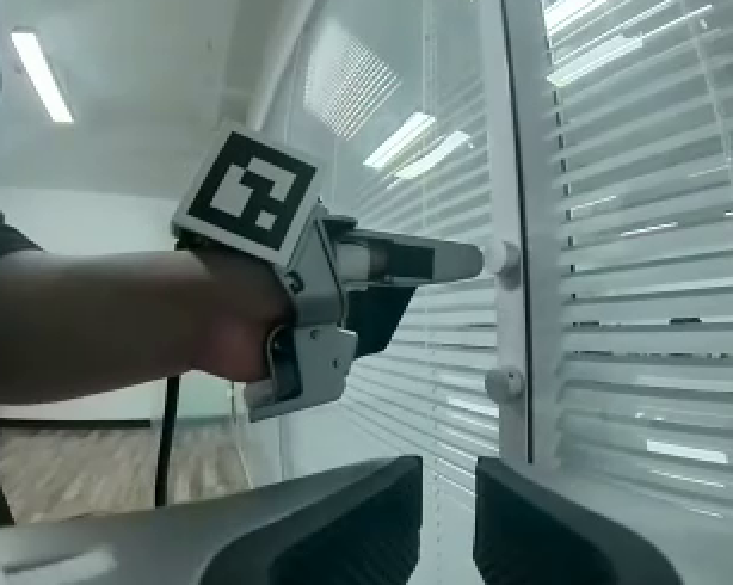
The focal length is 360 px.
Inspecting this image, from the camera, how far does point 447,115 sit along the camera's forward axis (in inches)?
15.22

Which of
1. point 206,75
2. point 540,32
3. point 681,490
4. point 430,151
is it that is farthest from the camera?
point 206,75

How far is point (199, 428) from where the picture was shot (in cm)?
269.0

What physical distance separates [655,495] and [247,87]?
3.673 meters

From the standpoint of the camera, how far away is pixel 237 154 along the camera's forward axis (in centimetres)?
19.5

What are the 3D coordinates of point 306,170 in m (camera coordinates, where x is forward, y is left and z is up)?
(0.201, 0.035, 0.068)

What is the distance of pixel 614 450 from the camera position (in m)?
0.203

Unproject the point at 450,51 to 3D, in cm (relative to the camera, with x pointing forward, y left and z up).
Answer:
(38.6, -8.9, 29.8)

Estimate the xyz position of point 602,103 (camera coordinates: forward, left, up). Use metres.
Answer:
(0.218, -0.174, 0.149)

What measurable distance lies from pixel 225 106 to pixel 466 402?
12.404 feet

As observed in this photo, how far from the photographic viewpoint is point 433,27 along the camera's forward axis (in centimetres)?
42.2

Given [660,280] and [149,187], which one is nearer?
[660,280]

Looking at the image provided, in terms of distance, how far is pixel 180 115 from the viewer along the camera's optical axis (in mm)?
3405

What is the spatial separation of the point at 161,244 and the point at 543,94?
150.81 inches

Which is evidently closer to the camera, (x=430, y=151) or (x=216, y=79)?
(x=430, y=151)

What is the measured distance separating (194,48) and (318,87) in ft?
8.221

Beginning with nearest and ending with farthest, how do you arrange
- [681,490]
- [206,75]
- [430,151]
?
[681,490]
[430,151]
[206,75]

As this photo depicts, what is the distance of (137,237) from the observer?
11.050 feet

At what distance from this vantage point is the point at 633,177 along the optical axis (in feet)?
0.658

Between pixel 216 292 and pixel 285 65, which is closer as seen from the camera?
pixel 216 292

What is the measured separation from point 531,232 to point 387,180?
10.88 inches

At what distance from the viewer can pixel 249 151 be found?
0.196 metres

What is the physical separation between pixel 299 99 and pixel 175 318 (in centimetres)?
112.2
